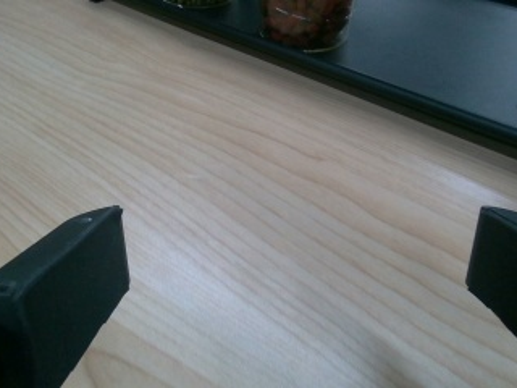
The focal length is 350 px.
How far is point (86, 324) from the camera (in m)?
0.071
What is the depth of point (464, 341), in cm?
12.2
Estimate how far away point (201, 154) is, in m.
0.179
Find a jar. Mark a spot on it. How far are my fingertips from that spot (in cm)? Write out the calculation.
Where the fingertips would meet: pixel (295, 214), depth ≈ 11.2 cm
Jar: pixel (304, 23), depth ≈ 22.0 cm
Forward = object depth − fingertip depth = 22.0 − 11.2 = 10.8 cm
Right of the fingertips ≈ 1.4 cm
Down from the fingertips ≈ -11.3 cm
Total distance = √(forward² + right² + down²) = √(10.8² + 1.4² + (-11.3)²) = 15.7 cm
